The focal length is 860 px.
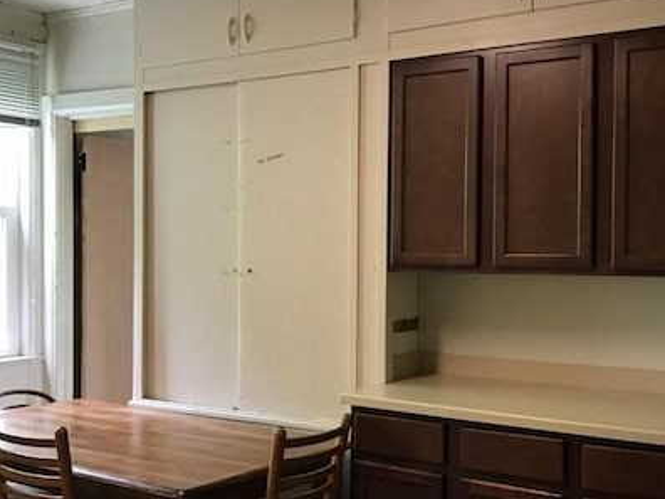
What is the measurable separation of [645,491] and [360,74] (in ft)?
5.55

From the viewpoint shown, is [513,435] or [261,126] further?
[261,126]

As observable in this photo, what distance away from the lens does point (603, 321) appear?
298cm

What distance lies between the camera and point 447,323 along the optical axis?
3.27 meters

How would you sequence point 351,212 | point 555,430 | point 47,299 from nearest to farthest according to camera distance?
point 555,430 < point 351,212 < point 47,299

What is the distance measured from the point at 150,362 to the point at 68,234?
3.90 ft

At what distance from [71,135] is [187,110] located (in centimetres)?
126

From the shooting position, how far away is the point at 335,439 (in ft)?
9.07

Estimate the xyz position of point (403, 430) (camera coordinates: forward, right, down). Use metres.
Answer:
(2.77, 0.23, 0.59)

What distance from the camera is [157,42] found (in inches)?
144

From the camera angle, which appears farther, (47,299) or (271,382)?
(47,299)

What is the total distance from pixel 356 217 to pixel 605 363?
1.01 meters

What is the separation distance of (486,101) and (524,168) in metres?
0.26

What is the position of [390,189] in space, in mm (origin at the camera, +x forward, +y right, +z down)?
(3037, 204, -213)

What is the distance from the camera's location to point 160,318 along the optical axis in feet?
12.1

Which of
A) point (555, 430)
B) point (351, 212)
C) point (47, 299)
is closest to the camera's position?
point (555, 430)

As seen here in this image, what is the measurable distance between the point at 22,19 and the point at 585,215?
10.4 feet

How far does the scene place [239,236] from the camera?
3.45 metres

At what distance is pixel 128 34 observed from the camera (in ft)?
14.1

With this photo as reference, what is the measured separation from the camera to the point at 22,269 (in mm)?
4516

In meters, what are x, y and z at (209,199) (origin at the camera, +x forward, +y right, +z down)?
(3.54, -0.51, -0.21)

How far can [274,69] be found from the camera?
10.9 feet

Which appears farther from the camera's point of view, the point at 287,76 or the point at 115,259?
the point at 115,259
